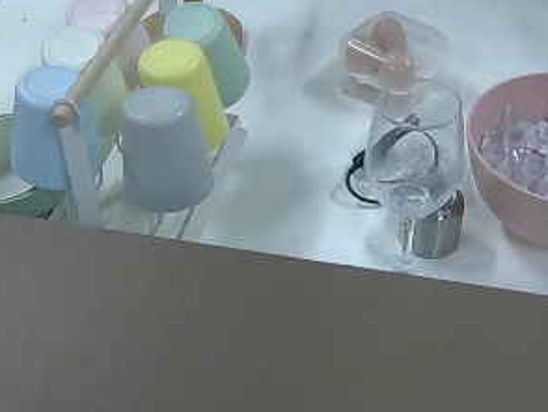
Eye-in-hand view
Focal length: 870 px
### Distance of the point at (323, 377) from the lens? No need to be exact.
Its depth is about 0.56 meters.

### closest to cam between the point at (312, 2) and the point at (315, 383)?
The point at (315, 383).

### I want the one farther from the camera, the point at (28, 56) or the point at (381, 151).
The point at (28, 56) sits farther back.

